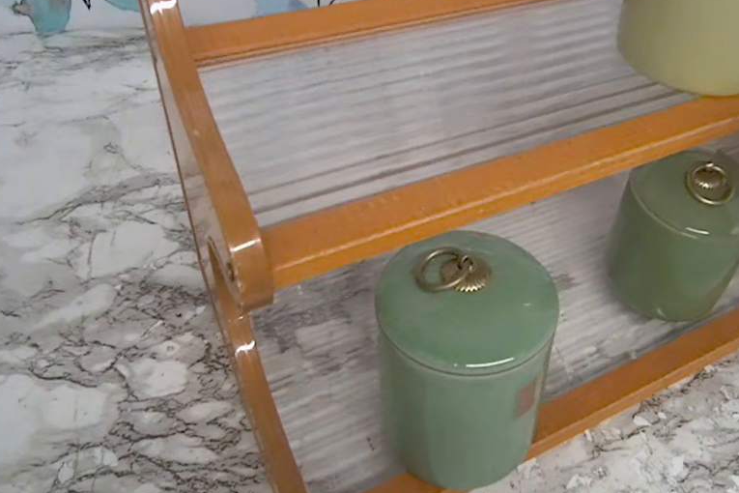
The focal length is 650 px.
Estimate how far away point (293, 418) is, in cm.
34.1
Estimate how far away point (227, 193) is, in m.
0.211
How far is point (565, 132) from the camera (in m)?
0.280
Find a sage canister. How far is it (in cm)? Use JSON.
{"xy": [465, 293], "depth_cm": 26.9}
